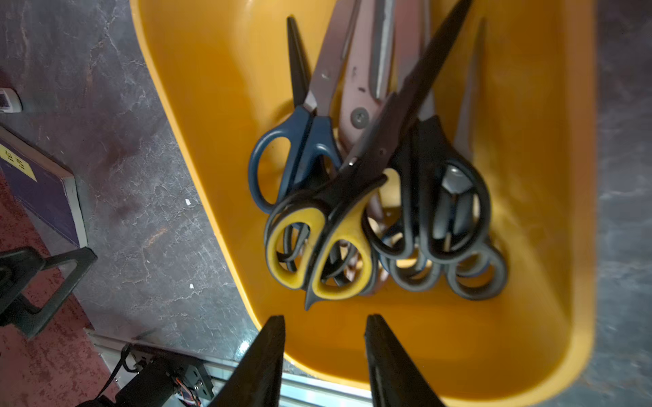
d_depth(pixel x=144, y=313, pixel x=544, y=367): 11 in
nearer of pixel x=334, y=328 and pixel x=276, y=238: pixel x=276, y=238
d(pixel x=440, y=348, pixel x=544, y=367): 2 in
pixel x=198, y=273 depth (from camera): 11 in
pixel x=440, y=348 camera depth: 5 in
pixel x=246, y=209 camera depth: 6 in
